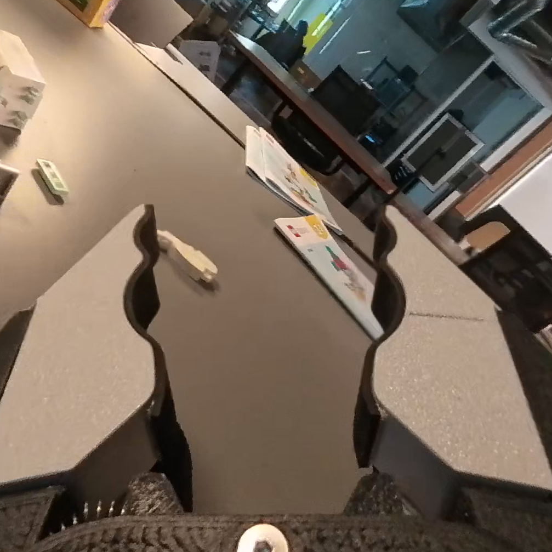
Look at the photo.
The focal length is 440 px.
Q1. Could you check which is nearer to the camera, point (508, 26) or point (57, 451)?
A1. Point (57, 451).

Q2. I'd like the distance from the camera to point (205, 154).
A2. Point (205, 154) sits about 0.437m away.

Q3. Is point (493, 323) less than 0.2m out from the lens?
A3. Yes

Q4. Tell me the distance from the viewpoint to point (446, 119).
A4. Its depth is about 2.068m.

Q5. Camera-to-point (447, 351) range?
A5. 0.083m.

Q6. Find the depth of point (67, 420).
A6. Roughly 0.070m.

